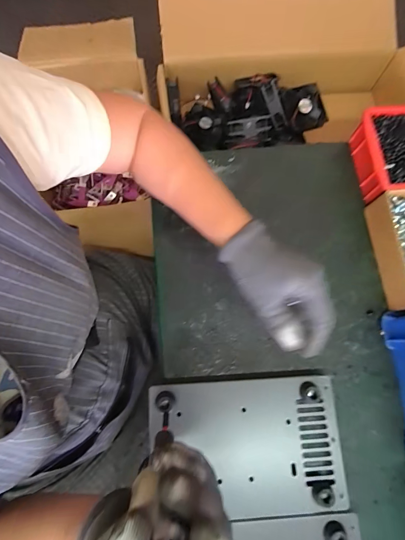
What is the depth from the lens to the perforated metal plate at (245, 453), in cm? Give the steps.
Edges: (149, 445), (340, 445)
True size parallel to the image plane ≈ 22.9 cm
Apparent size = 340 - 149 = 191 px
Focal length ≈ 290 px
Depth = focal length · true size / apparent size = 290 · 22.9 / 191 = 34.8 cm
